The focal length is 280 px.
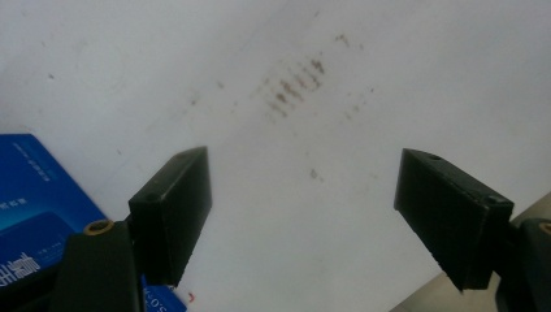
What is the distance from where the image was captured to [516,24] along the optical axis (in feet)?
0.831

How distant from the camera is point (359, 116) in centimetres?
27.1

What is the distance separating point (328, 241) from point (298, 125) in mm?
121

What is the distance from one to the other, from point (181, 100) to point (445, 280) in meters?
0.321

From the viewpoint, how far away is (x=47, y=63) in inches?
11.10

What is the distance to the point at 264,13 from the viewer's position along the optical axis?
265mm

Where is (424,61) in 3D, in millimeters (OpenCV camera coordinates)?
(138, -88, 261)

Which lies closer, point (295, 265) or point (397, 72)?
point (397, 72)

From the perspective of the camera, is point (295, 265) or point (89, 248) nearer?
point (89, 248)

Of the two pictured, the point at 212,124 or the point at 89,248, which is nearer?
the point at 89,248

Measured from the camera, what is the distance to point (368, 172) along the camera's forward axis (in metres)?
0.276

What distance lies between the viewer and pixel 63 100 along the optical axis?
0.285 m

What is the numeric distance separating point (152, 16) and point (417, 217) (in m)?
0.289

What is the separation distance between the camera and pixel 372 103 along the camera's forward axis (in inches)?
10.57

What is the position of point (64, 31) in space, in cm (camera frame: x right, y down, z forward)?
(-21.0, -12.3, 27.7)

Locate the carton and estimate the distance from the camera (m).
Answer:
[31,195], 0.241 m

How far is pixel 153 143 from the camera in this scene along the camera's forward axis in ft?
0.935

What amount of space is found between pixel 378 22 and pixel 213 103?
17.3cm
